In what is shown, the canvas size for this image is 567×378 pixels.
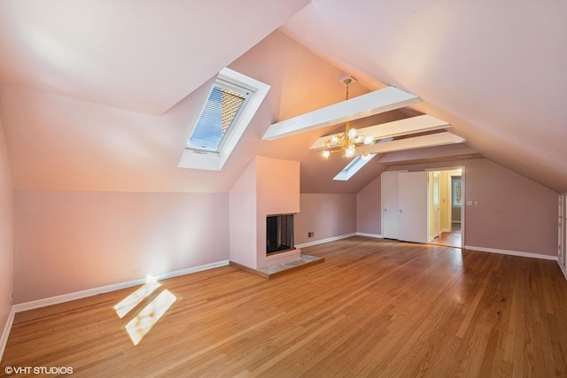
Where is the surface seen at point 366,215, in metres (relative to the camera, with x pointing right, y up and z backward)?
(2.73, -0.88, -7.75)

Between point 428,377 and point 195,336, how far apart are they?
2074mm

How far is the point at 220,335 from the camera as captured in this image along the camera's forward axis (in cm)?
236

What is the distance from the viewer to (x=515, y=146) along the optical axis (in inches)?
107

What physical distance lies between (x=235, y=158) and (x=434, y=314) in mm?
3485

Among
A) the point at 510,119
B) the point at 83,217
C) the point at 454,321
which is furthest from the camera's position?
the point at 83,217

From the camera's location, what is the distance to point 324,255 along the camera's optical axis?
5418 mm

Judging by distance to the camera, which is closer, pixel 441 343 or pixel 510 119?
pixel 510 119

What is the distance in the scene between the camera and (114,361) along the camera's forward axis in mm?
2004

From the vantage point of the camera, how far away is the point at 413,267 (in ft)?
14.8

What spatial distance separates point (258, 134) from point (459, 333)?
349cm

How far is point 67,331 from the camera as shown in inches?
96.1

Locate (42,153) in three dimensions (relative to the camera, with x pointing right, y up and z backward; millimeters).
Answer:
(-2674, 394, -2611)

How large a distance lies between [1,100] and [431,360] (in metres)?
4.36

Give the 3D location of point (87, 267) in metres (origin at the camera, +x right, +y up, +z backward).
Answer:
(-2.72, -1.09, -3.26)

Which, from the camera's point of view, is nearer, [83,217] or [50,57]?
[50,57]

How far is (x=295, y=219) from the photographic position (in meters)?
5.99

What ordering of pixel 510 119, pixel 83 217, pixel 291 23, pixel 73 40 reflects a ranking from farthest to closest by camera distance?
pixel 83 217
pixel 291 23
pixel 510 119
pixel 73 40

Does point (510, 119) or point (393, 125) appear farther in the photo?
point (393, 125)

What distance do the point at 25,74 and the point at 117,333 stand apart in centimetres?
245

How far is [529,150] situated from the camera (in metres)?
2.55

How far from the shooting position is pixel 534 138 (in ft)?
6.53

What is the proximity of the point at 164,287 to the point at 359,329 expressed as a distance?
2845 mm
